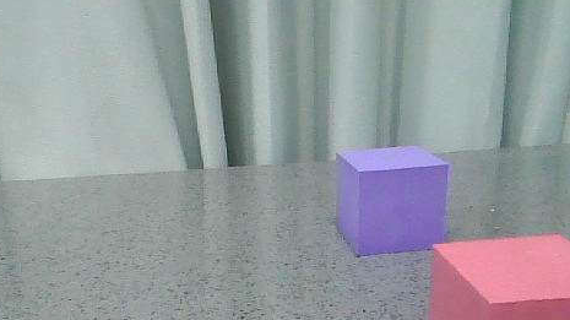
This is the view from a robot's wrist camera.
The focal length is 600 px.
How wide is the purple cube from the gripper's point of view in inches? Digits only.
3.0

